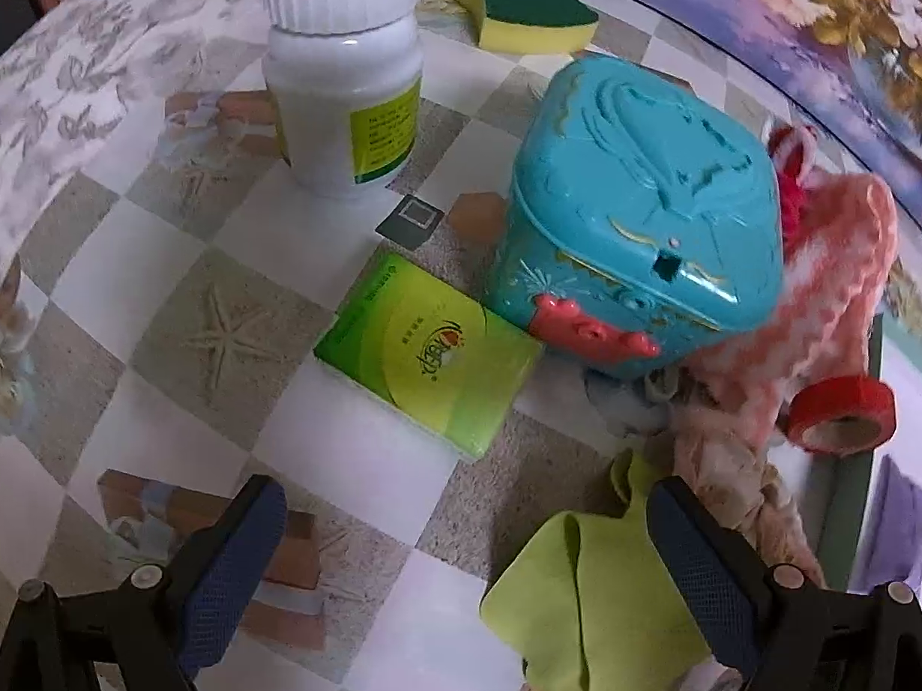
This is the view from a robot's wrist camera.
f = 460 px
the green tissue pack camera distance: 15 centimetres
the white bottle camera distance: 12 centimetres
the lime green cloth camera distance: 13 centimetres
the sponge camera distance: 21 centimetres
the green tissue pack longest dimension: 6 centimetres
the green tissue pack grasp width: 4 centimetres
